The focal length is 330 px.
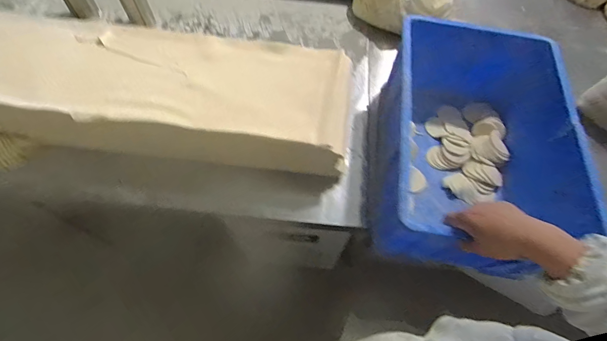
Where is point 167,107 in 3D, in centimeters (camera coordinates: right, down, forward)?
(-30.3, -14.3, 75.3)

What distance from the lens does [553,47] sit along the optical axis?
28.56 inches

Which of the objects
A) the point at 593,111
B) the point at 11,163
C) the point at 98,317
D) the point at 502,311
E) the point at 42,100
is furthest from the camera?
the point at 98,317

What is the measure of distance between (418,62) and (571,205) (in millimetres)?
489

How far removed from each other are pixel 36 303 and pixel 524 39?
185.3 centimetres

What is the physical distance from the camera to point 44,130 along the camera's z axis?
2.450 feet

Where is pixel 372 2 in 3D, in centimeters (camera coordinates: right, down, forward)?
(21.3, -51.5, 100.1)

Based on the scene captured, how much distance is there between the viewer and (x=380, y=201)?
0.799 meters

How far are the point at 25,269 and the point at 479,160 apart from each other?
1620 millimetres

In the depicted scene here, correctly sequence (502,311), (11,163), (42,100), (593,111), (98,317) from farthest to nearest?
(98,317)
(502,311)
(593,111)
(11,163)
(42,100)

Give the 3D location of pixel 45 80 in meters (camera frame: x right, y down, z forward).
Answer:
(-0.573, -0.200, 0.754)

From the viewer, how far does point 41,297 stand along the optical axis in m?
1.329

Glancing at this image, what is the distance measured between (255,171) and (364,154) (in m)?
0.280

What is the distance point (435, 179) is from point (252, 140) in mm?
452

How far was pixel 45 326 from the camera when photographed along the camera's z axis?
139.0cm

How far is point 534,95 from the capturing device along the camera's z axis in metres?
0.742

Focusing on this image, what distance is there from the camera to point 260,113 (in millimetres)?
738

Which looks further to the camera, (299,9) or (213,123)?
(299,9)

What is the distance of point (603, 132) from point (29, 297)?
78.35 inches

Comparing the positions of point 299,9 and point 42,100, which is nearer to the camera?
point 42,100

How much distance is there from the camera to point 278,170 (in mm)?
826

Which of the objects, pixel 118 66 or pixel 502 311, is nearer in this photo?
pixel 118 66

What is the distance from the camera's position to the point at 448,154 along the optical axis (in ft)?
2.690
